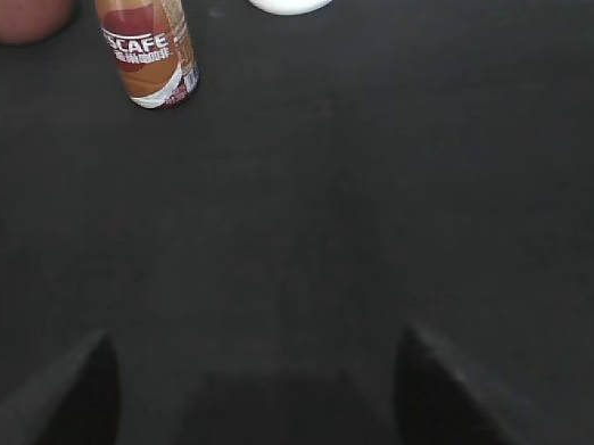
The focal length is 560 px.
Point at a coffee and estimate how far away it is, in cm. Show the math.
Location: (146, 54)
Edges: (114, 57), (190, 39)
Span in the image = √((190 − 114)² + (57 − 39)²) = 78 px
Physical span ≈ 4.4 cm
Depth = focal length × physical span ÷ span in the image = 560 × 4.4 ÷ 78 = 31.6 cm
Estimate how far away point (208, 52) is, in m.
0.38
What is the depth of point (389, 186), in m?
0.30
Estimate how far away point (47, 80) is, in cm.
38.6
